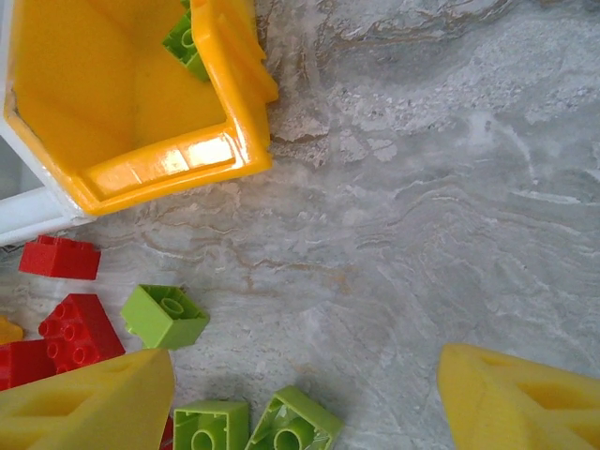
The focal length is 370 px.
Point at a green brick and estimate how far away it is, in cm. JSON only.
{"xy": [165, 316], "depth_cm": 18.2}
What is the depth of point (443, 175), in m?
0.18
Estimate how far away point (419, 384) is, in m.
0.16
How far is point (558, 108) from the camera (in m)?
0.17
